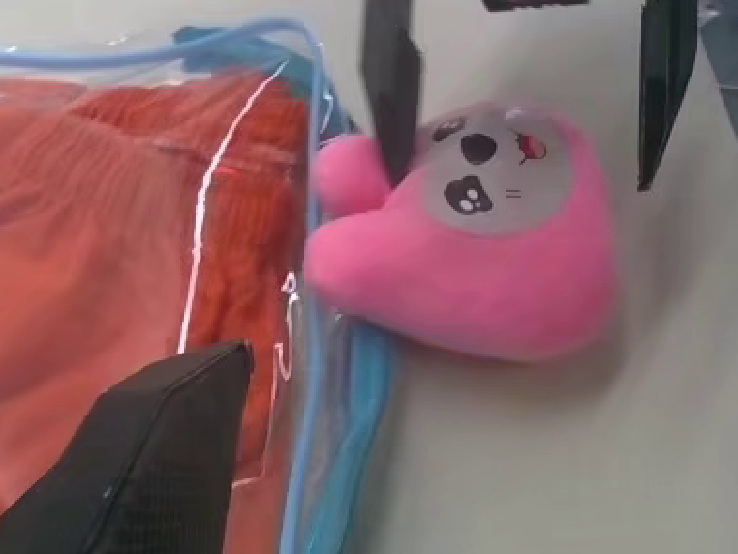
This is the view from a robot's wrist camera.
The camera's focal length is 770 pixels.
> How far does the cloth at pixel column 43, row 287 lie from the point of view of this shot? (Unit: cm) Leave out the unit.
25.8
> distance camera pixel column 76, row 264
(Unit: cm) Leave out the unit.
26.2
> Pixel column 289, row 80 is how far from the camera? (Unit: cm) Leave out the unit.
30.4
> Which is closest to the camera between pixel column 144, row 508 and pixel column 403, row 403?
pixel column 144, row 508
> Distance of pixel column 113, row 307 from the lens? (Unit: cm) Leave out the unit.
25.0
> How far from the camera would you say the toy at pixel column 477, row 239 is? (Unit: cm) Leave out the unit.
22.1
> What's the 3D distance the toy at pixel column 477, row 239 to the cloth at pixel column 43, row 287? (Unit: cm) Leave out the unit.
14.3
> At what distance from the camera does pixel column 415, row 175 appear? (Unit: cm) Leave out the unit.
24.1
